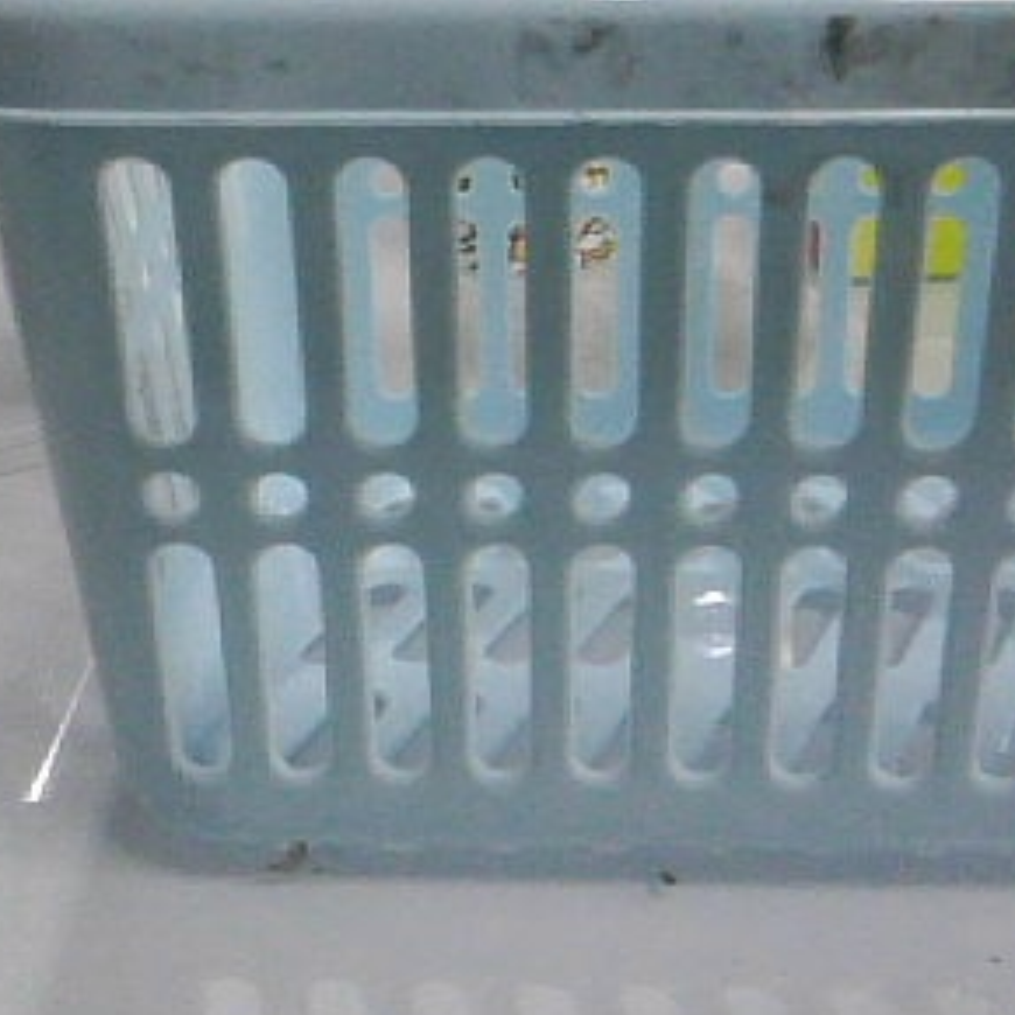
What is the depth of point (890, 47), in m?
0.246
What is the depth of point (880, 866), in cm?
35.2
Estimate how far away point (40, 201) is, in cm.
28.3
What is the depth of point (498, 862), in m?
0.352
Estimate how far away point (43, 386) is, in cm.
30.4
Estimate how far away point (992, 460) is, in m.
0.297
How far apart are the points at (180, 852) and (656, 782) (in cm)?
10.2
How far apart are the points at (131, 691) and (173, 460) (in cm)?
5.6
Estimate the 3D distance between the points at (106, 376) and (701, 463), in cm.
10.3
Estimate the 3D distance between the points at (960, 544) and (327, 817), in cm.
13.3
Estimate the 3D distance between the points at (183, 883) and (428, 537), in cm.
9.8
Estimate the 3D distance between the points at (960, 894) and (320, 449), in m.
0.157
